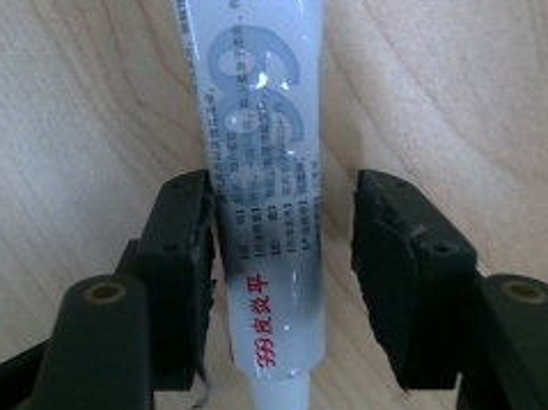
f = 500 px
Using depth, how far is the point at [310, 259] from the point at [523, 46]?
62 millimeters
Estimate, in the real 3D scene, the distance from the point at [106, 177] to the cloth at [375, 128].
not visible
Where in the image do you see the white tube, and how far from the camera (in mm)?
[264, 83], 73 millimeters
